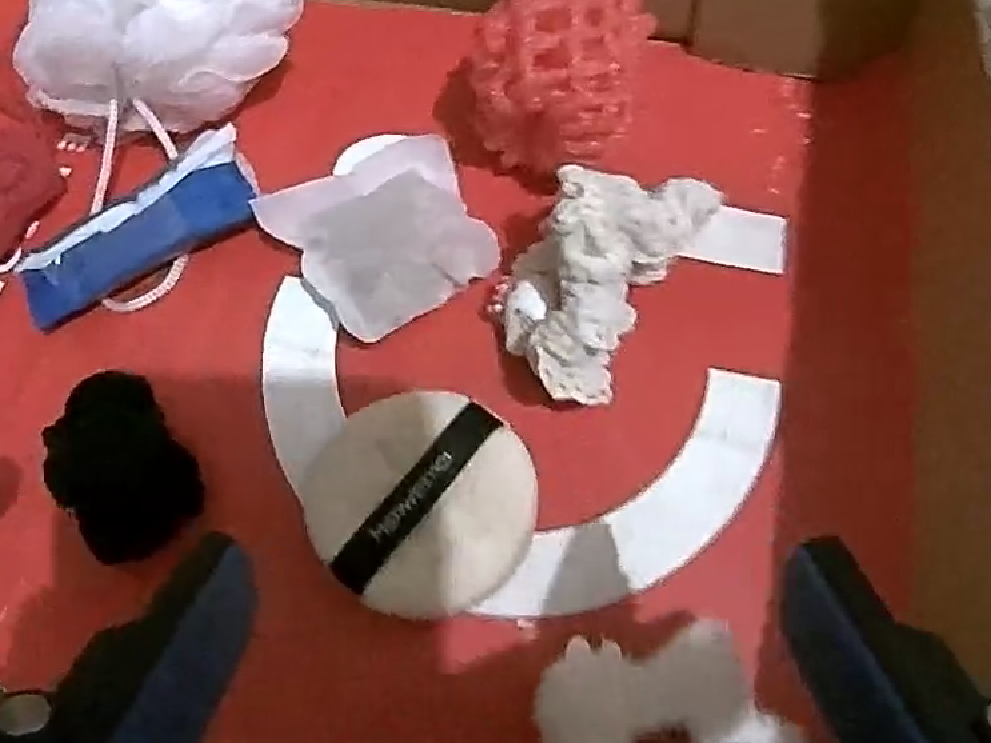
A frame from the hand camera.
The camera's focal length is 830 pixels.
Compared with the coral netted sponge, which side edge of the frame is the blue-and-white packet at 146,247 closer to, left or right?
Left
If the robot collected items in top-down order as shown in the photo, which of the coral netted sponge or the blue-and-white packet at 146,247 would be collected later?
The blue-and-white packet
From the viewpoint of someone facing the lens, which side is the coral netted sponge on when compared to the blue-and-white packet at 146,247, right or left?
Left
